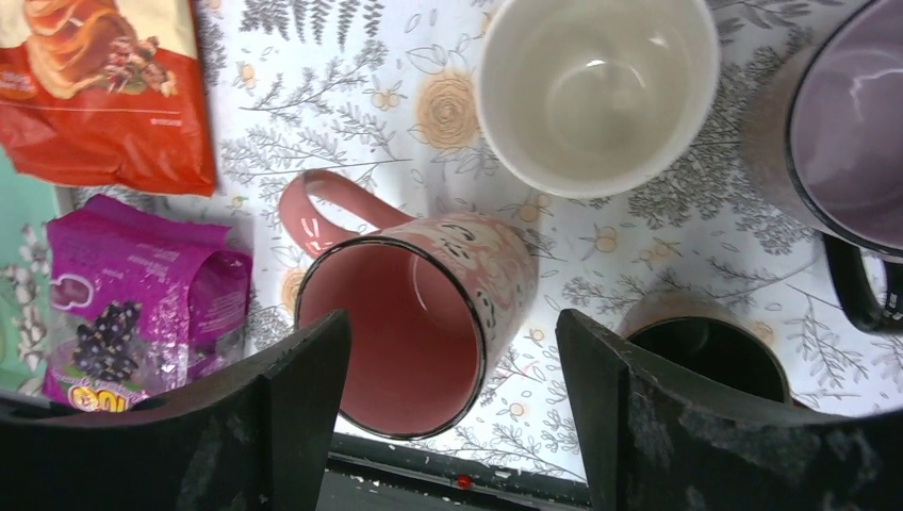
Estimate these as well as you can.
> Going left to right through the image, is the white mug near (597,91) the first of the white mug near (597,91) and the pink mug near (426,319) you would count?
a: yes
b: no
b
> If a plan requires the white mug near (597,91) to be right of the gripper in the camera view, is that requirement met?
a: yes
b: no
a
